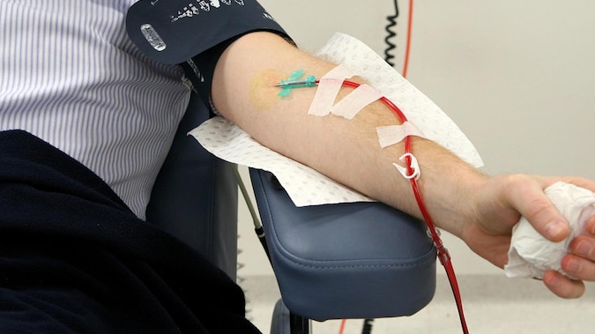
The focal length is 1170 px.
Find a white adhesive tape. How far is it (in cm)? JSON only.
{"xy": [329, 90], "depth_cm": 125.8}
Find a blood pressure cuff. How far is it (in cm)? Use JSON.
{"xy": [196, 22], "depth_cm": 135.9}
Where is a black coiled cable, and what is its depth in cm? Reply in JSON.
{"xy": [394, 17], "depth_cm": 190.2}
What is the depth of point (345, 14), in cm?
193.2
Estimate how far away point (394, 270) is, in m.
1.082
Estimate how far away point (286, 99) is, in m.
1.276
